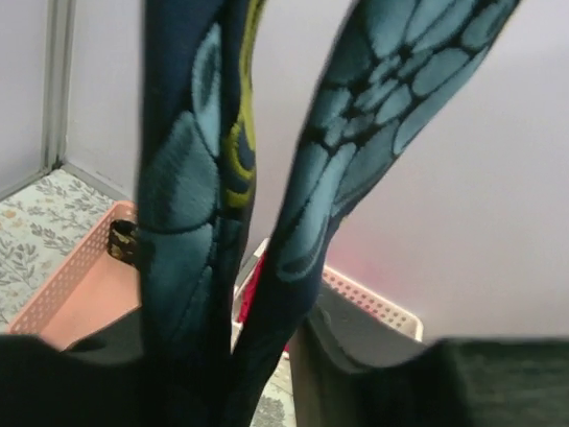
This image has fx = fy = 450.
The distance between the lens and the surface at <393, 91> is 6.8 cm.
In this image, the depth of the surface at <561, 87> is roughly 54.5 cm.
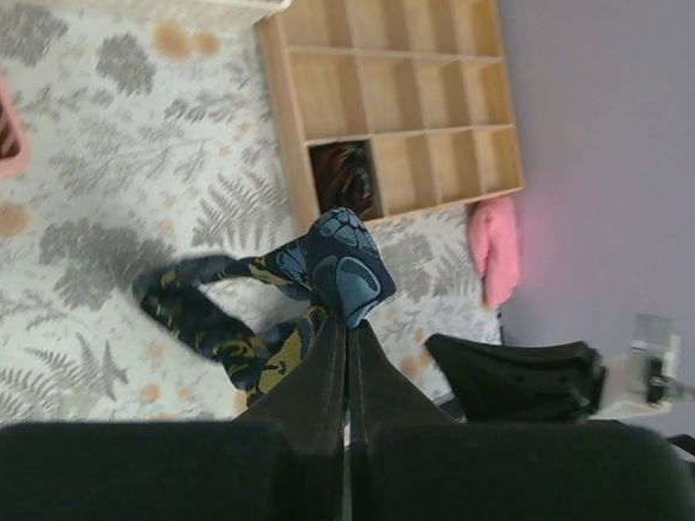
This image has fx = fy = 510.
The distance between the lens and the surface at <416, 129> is 74.5 cm.
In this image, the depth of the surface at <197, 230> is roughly 56.8 cm.
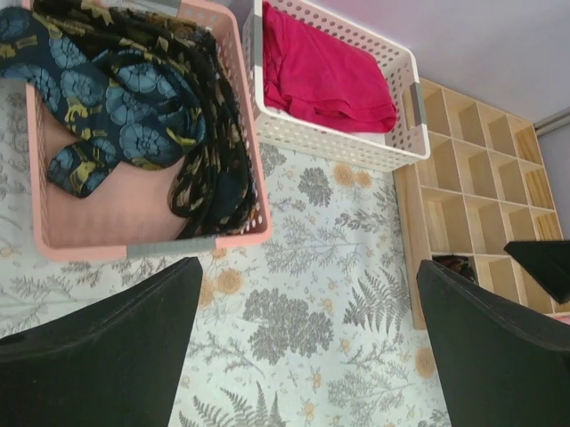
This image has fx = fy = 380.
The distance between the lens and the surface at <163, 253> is 35.4 cm.
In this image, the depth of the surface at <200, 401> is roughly 40.9 cm.
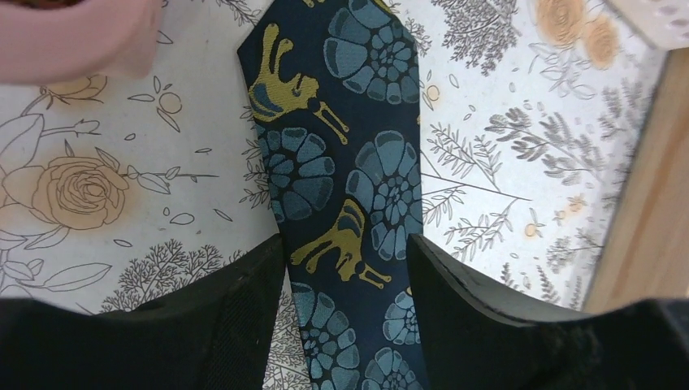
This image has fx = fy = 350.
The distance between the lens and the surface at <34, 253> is 12.0 cm.
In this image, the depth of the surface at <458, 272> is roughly 9.9 cm.
